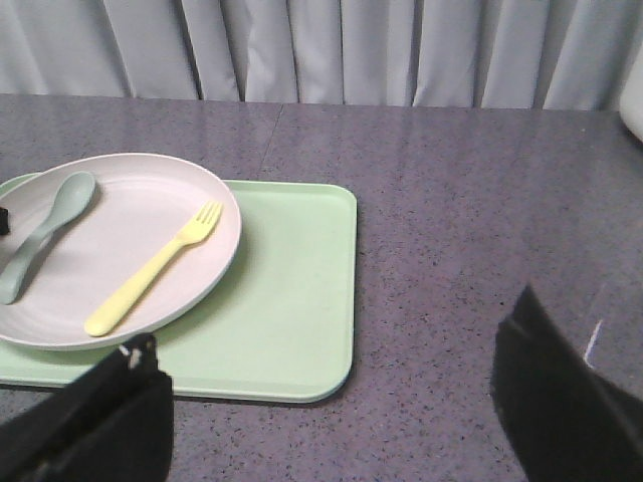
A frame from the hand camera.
Q1. From the wrist camera view, is the fork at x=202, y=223 on the gripper's left side?
A1. yes

Q2. By how much, and which way, is the tray at x=268, y=336 off to the side of the gripper (cm)?
A2. 4.2 centimetres to the left

Q3. Along the direction of approach, how far does the fork lie ahead of the tips (cm)?
A3. 35.9 centimetres

Q4. In the approach direction, what's the distance between the fingertips and the tray at x=268, y=336 (cm)?
A4. 22.3 centimetres

